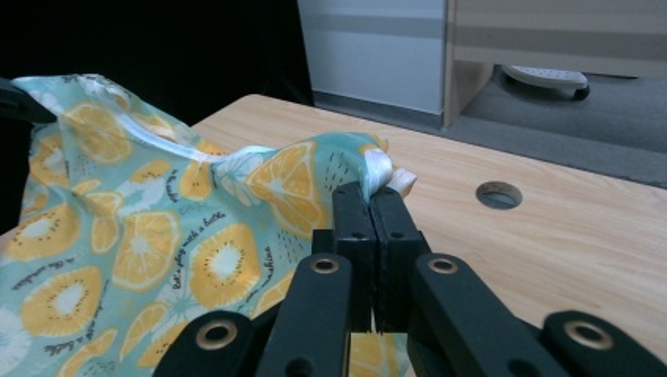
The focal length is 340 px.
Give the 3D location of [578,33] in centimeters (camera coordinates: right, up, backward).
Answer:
(81.4, 51.4, -112.7)

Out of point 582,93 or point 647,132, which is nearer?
point 647,132

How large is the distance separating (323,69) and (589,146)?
1206 millimetres

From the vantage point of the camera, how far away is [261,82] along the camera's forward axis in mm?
1592

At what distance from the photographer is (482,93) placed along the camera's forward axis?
68.91 inches

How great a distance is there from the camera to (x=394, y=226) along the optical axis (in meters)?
0.08

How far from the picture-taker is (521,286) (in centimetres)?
30.2

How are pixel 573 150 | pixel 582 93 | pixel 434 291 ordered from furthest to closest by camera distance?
1. pixel 582 93
2. pixel 573 150
3. pixel 434 291

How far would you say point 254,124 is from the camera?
631 millimetres

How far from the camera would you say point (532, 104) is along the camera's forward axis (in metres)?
1.59

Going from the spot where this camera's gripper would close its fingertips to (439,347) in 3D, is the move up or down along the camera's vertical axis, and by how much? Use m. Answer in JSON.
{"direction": "down", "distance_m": 0.023}

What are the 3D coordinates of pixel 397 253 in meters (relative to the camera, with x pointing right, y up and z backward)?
(0.015, -0.015, -0.079)

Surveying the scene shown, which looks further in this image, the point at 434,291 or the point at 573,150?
the point at 573,150

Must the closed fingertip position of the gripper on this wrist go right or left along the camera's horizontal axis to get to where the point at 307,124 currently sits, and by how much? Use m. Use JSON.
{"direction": "left", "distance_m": 0.053}

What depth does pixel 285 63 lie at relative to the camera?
5.305 feet

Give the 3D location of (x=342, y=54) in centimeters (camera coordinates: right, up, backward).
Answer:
(4.4, 63.5, -161.8)

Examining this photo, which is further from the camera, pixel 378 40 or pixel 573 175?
pixel 378 40

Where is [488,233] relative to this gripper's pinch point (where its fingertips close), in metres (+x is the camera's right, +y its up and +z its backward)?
(0.153, -0.040, -0.242)

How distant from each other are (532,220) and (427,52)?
1.20 metres

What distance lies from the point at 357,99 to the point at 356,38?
308 mm

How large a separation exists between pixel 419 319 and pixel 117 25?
131.9cm

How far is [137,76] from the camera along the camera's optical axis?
115.4 centimetres

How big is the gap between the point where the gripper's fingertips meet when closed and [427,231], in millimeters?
276

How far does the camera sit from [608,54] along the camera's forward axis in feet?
3.68

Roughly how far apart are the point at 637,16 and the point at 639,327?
119.2 cm

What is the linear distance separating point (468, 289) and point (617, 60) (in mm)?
1466

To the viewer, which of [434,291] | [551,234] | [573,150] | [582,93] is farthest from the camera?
[582,93]
